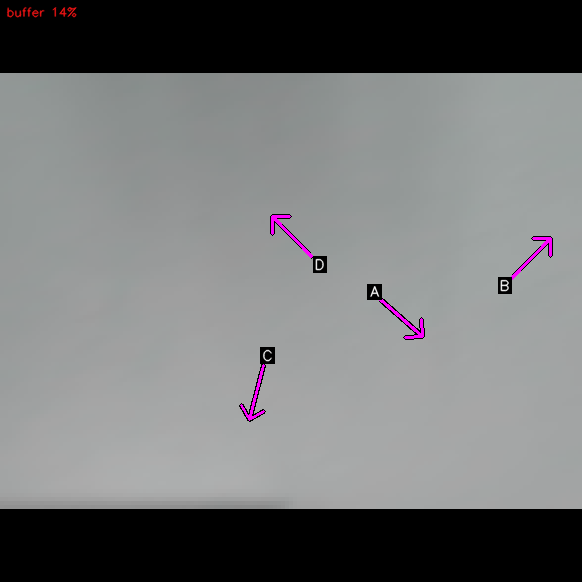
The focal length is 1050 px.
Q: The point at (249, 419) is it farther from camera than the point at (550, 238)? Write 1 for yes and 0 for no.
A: 1
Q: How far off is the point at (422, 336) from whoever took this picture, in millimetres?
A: approx. 412mm
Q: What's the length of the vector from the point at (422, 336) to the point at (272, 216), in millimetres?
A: approx. 83mm
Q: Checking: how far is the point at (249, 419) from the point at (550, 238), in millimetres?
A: approx. 148mm
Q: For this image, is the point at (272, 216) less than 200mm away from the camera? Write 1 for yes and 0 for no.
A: 0
